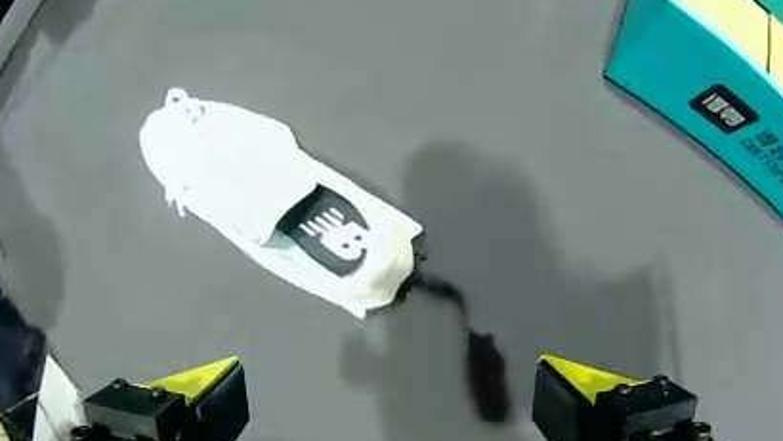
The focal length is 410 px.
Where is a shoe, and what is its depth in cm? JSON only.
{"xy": [277, 201], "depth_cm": 26.1}
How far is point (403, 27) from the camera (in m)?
0.370
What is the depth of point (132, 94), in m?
0.397
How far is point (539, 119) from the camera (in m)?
0.347
